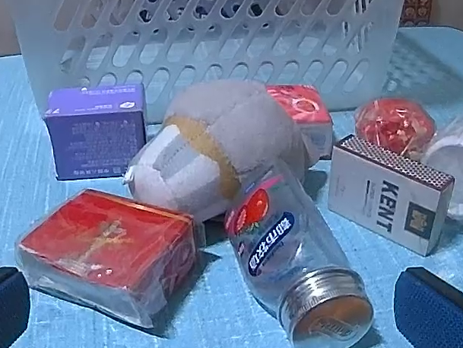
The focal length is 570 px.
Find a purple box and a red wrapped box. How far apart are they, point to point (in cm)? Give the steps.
Purple box: at (97, 131), depth: about 29.0 cm
Red wrapped box: at (109, 255), depth: about 21.0 cm
Difference in the image plane: about 5.3 cm
Depth difference = 29.0 - 21.0 = 8.0 cm
Distance = sqrt(difference in the image plane^2 + depth difference^2) = sqrt(5.3^2 + 8.0^2) = 9.6 cm
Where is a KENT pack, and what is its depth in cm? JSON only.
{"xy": [390, 205], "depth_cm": 24.3}
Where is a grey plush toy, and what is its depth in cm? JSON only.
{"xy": [219, 148], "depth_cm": 24.0}
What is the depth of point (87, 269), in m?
0.204
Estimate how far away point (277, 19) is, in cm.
32.9
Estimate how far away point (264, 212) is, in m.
0.221
